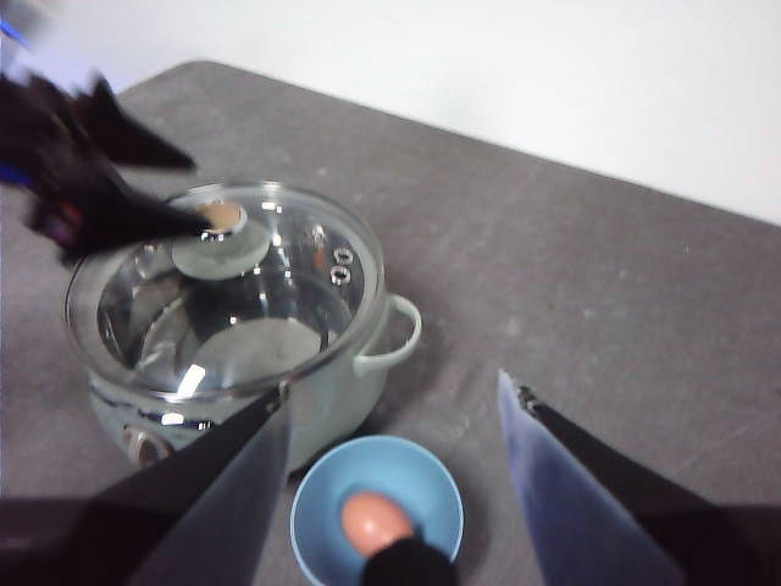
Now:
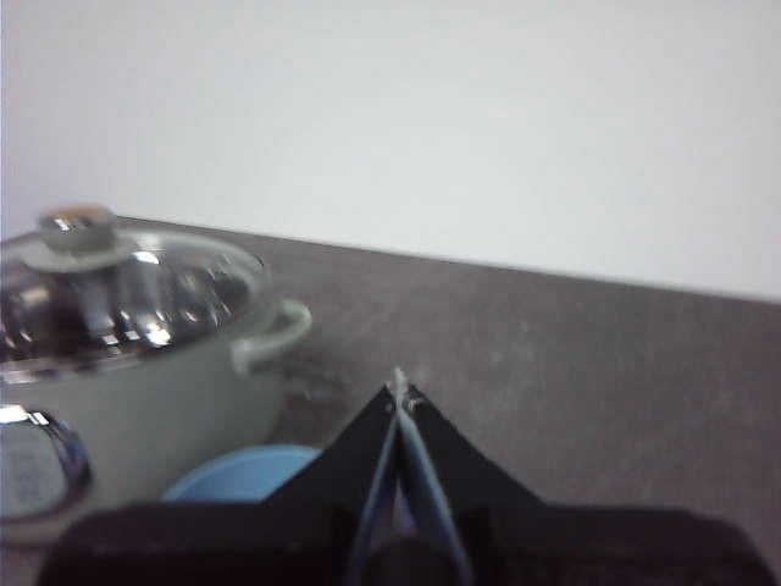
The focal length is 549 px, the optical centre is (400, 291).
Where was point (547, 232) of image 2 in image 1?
[670, 151]
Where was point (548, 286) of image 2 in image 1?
[657, 215]
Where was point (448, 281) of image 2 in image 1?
[550, 197]
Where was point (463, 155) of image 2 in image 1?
[593, 54]
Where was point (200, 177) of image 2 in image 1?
[298, 36]
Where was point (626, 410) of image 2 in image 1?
[705, 397]
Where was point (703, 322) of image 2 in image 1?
out of view
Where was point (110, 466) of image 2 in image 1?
hidden
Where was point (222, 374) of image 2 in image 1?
[346, 379]
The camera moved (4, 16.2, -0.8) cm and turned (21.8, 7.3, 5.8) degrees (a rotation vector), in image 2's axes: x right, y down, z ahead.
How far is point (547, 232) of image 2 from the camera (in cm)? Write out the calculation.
In image 1: (670, 151)
Lens distortion: small
With the camera's turn undone = (670, 151) rotated by (-21.8, -7.3, -5.8) degrees = (577, 344)
Parallax in y = 344 − 232 = 112 px
Pixels from centre = 344 − 291 = 53 px
Depth = (focal length × move down − pixels from centre × move ahead) ÷ parallax = (549 × 16.2 − 53 × (-0.8)) ÷ 112 = (8893.8 − (-42.4)) ÷ 112 = 8936.2 ÷ 112 = 79.8 cm
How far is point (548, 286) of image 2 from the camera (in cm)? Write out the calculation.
In image 1: (657, 215)
Lens distortion: small
With the camera's turn undone = (657, 215) rotated by (-21.8, -7.3, -5.8) degrees = (580, 404)
Parallax in y = 404 − 286 = 118 px
Pixels from centre = 404 − 291 = 113 px
Depth = (focal length × move down − pixels from centre × move ahead) ÷ parallax = (549 × 16.2 − 113 × (-0.8)) ÷ 118 = (8893.8 − (-90.4)) ÷ 118 = 8984.2 ÷ 118 = 76.1 cm
